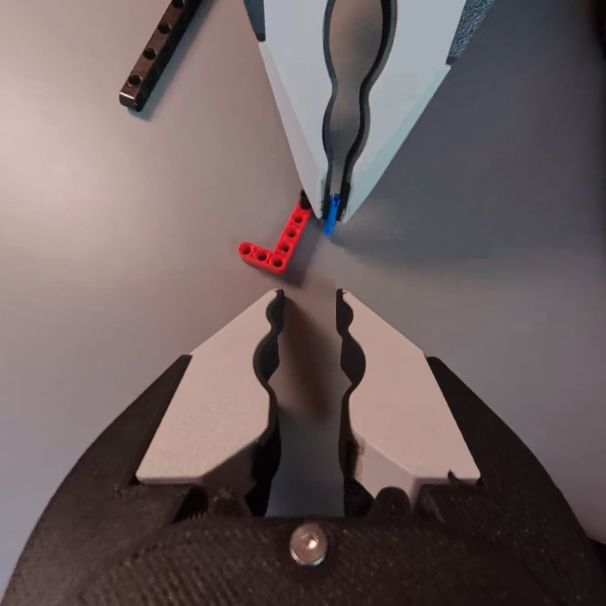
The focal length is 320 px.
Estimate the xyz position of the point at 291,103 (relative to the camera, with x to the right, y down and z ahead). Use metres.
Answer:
(-0.004, -0.068, 0.116)

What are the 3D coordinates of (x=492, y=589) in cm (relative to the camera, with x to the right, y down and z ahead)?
(2.7, 4.1, 4.2)

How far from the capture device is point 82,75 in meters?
0.173

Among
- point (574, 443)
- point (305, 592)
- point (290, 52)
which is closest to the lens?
point (305, 592)

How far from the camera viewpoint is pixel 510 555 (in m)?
0.049

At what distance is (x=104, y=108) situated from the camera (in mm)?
170

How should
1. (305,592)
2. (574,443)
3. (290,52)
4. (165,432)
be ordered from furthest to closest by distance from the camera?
1. (574,443)
2. (290,52)
3. (165,432)
4. (305,592)

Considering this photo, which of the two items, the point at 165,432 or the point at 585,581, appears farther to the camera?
the point at 165,432

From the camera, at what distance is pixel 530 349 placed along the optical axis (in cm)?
15.9

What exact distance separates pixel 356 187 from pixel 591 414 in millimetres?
161

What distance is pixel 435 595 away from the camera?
0.042m

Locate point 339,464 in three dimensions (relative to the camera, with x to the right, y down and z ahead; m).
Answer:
(0.017, 0.074, 0.142)

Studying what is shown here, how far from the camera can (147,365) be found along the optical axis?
0.147 meters

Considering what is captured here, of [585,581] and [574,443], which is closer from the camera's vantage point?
[585,581]

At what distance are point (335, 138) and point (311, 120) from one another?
0.203ft

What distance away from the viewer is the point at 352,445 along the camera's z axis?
0.069m

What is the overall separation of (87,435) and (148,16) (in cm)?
21.2

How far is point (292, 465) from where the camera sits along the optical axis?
0.465 feet

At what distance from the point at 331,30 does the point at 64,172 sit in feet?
0.521

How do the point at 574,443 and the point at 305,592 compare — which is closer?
the point at 305,592

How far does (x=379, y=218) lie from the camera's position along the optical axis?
0.552ft

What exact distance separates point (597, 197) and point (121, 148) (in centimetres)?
25.3

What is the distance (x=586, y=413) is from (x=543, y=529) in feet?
0.472
